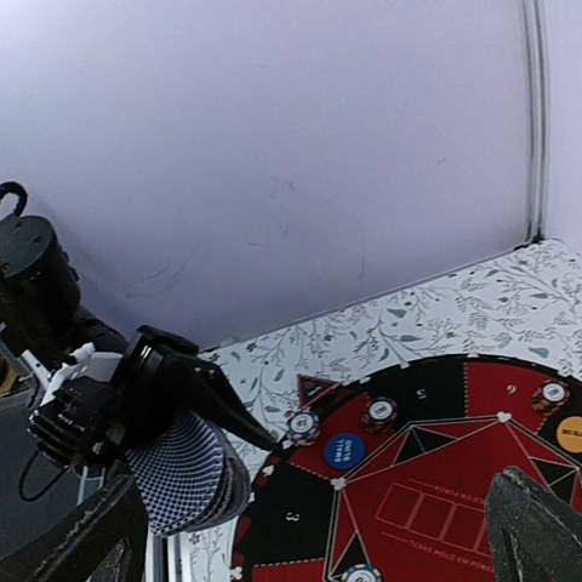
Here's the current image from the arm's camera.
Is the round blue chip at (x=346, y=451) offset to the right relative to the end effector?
Yes.

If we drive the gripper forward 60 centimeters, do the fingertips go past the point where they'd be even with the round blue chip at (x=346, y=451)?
Yes.

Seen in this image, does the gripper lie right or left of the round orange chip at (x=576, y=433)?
left

